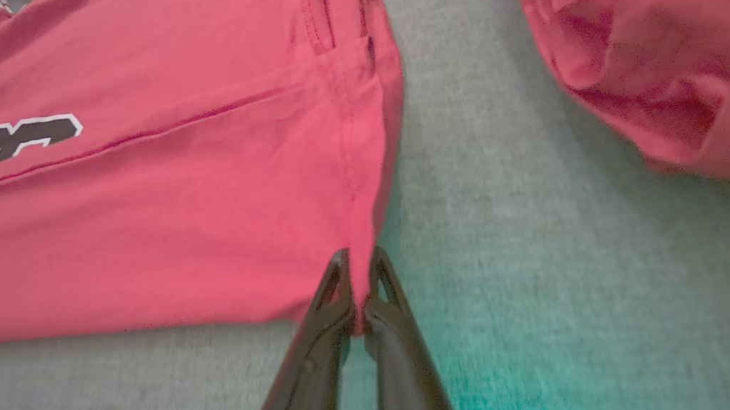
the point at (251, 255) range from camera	11.3 cm
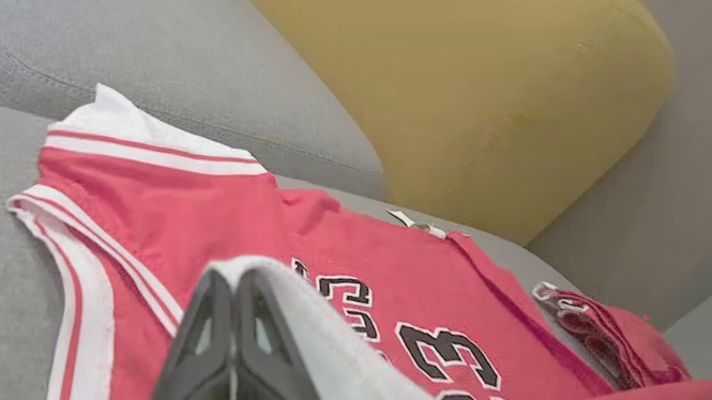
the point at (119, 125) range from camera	28.2 cm
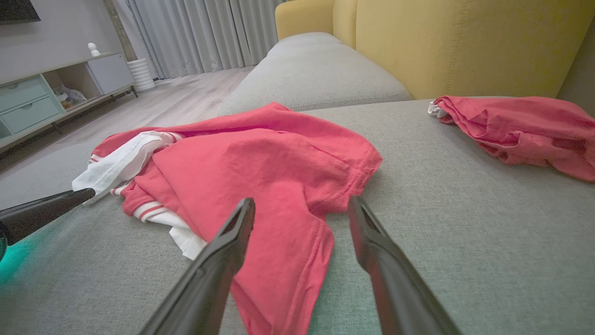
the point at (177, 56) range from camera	338.9 cm
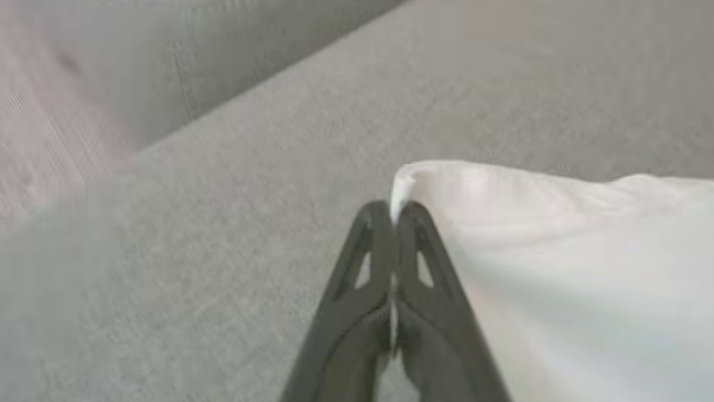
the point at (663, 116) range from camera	20.0 cm
